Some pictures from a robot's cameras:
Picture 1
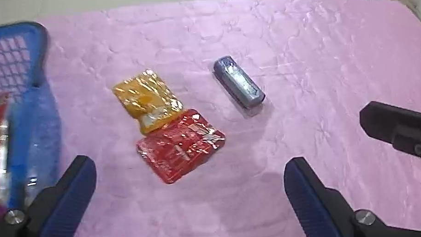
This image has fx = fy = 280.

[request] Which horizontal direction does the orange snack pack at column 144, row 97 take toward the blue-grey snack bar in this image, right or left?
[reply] Right
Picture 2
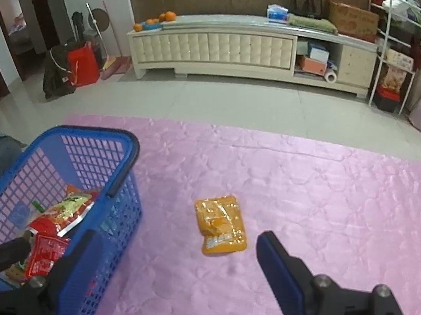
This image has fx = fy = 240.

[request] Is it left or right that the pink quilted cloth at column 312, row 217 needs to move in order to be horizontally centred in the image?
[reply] Left
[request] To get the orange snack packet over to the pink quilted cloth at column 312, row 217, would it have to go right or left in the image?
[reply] Right
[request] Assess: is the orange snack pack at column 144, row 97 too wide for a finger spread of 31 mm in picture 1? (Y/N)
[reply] Y
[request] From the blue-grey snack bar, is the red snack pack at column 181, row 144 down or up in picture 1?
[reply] Down
